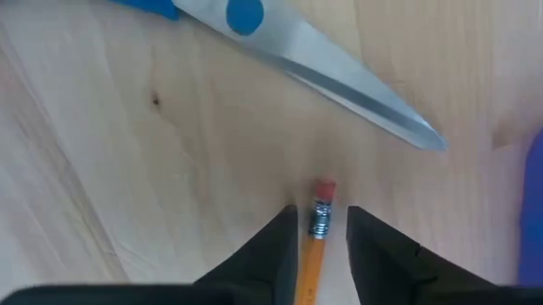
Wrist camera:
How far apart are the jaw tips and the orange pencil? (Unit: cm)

approximately 2.4 centimetres

